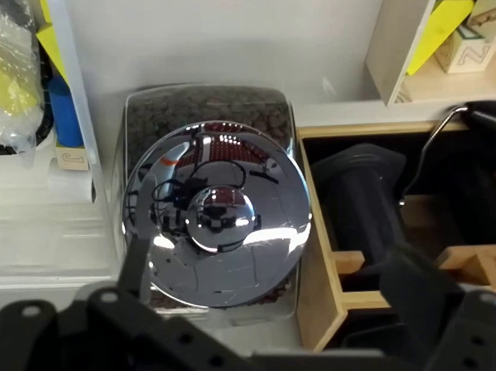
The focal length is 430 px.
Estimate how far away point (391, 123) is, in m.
0.434
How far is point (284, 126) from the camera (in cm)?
32.1
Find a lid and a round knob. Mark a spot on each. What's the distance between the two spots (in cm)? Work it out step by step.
Lid: pixel (217, 187), depth: about 28.4 cm
Round knob: pixel (219, 212), depth: about 28.2 cm
Difference in the image plane: about 1.7 cm
Depth difference = 28.4 - 28.2 = 0.2 cm
Total distance = sqrt(difference in the image plane^2 + depth difference^2) = sqrt(1.7^2 + 0.2^2) = 1.7 cm
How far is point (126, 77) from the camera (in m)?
0.381
